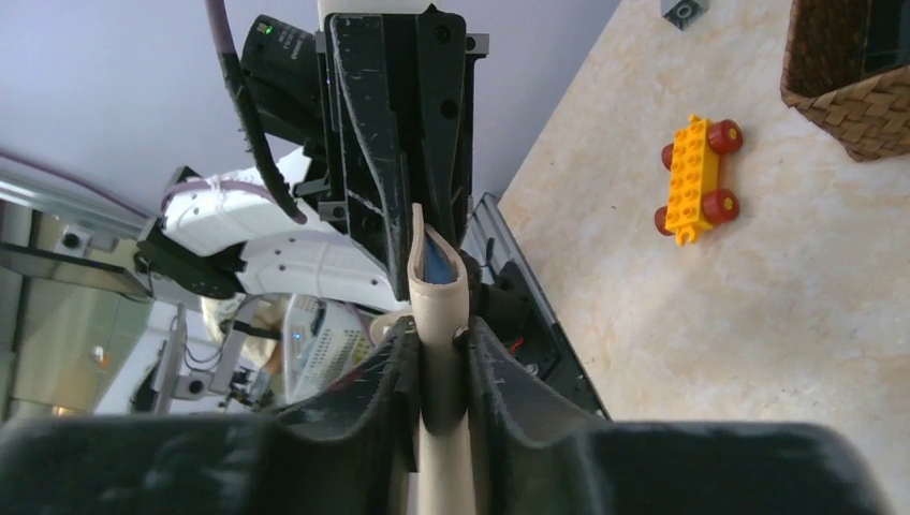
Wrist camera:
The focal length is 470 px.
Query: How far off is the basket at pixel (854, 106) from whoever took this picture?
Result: It's 24.8cm away.
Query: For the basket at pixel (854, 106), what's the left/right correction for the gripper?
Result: Maybe 22.1cm right.
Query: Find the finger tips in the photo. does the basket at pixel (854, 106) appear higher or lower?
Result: The basket at pixel (854, 106) is higher in the photo.
